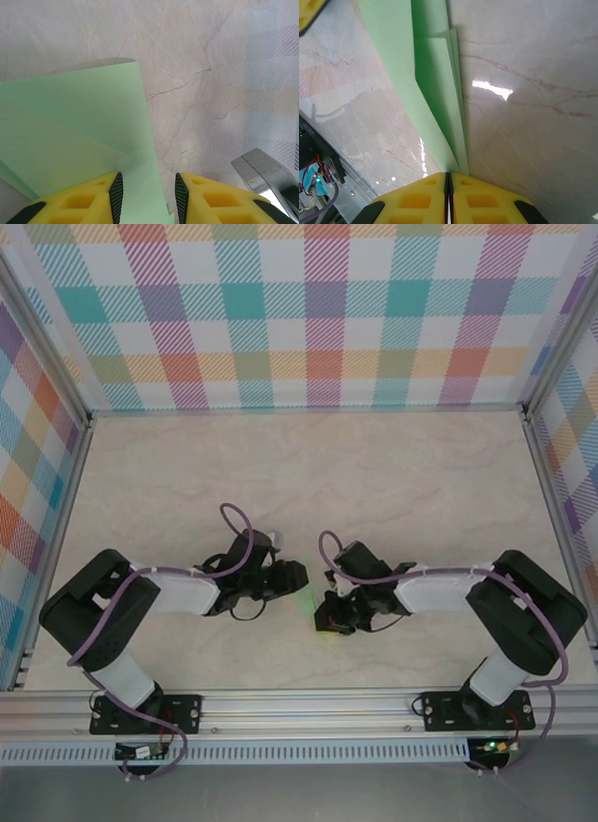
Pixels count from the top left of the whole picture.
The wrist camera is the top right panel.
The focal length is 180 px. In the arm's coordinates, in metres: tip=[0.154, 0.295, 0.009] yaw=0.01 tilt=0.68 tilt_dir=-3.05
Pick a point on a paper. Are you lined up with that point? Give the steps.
Paper: at (435, 93)
Where the gripper would land, going straight down: (453, 177)
Error right in the image ≈ -0.006 m
Error up in the image ≈ 0.048 m
Image right, in the arm's axes = (cos(yaw), sin(yaw)) = (cos(0.01), sin(0.01)) = (1.000, 0.010)
Image up, in the arm's axes = (-sin(yaw), cos(yaw)) = (-0.010, 1.000)
Move = error right × image right + error up × image up = -0.006 × (1.000, 0.010) + 0.048 × (-0.010, 1.000) = (-0.006, 0.048) m
Goal = tip + move = (0.154, 0.295) + (-0.006, 0.048) = (0.148, 0.343) m
Distance to move = √((-0.006)² + 0.048²) = 0.048 m
Lined up (within 0.02 m)? 0.048 ≥ 0.02, so no
